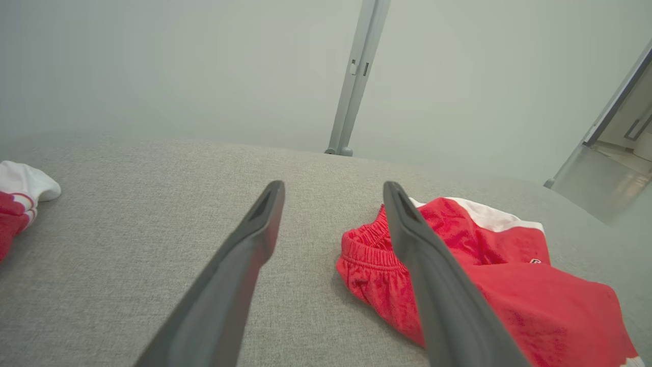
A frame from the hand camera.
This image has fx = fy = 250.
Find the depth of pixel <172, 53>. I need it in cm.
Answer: 58.3 cm
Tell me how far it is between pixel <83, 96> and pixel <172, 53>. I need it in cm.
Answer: 25.7 cm
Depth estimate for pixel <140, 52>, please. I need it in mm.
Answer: 570 mm
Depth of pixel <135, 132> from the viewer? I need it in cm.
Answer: 66.0 cm
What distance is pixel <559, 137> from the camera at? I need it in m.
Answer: 0.928 m
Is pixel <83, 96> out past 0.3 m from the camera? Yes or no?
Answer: Yes
